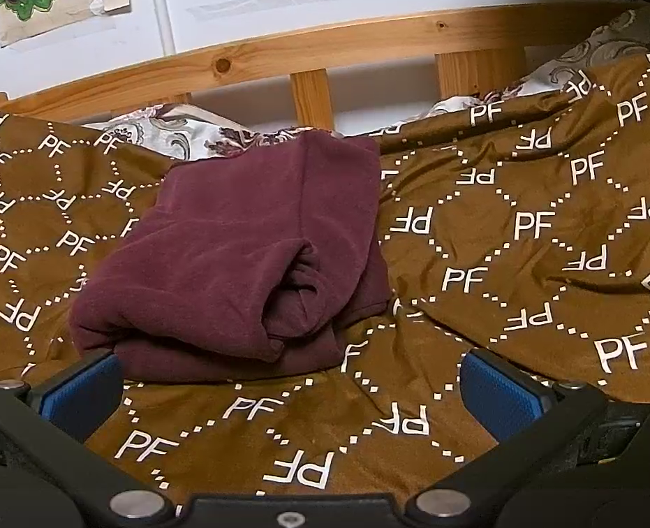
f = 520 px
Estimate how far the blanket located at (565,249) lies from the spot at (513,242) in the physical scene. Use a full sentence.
As the crow flies, the spot at (513,242) to the blanket located at (565,249) is 45 mm.

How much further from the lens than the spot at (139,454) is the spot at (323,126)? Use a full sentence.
The spot at (323,126) is farther from the camera than the spot at (139,454) by 384 mm.

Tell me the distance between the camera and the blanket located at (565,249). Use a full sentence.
The camera sees the blanket located at (565,249) at a depth of 362 mm.

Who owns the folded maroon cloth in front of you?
I can't tell from the photo.

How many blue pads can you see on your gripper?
Two

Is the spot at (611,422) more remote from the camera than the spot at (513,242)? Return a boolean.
False

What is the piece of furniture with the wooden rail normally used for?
Sleeping or resting on

